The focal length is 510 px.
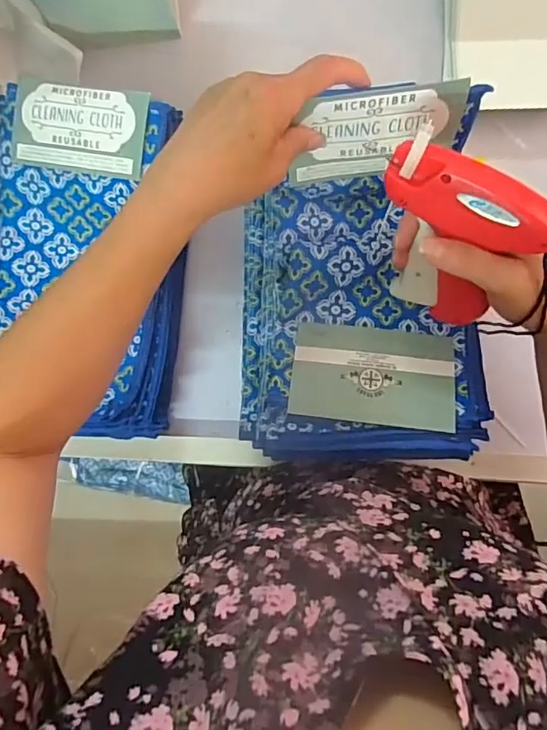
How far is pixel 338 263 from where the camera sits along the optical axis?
1.289 ft

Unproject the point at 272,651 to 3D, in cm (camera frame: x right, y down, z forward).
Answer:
(0.0, 12.3, 24.3)

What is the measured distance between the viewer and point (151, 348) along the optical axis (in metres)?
0.472

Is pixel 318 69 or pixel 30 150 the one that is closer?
pixel 318 69

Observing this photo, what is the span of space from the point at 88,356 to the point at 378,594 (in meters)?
0.211

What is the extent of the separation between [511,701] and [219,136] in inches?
11.68

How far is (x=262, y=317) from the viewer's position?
0.426 m

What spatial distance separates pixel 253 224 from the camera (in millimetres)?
424

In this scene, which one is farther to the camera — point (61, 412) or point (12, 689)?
point (61, 412)

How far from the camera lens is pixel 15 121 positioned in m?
0.419

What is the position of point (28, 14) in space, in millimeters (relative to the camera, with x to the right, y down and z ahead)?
(-226, -325, 428)

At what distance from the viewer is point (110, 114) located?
405 millimetres

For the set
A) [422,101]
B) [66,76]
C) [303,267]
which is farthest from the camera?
[66,76]

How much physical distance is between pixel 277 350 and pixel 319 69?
204 mm

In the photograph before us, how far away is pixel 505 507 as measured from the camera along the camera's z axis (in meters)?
0.521

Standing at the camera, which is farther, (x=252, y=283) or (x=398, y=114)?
(x=252, y=283)

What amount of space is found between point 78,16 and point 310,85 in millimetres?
329

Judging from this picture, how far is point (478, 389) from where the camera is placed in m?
0.383

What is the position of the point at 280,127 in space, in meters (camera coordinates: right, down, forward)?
(0.004, -0.142, 0.283)

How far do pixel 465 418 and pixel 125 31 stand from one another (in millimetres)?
484

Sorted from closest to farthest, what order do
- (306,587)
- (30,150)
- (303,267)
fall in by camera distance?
(306,587)
(303,267)
(30,150)

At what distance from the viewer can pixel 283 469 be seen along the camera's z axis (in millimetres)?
484

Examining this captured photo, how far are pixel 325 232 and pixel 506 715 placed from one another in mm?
313
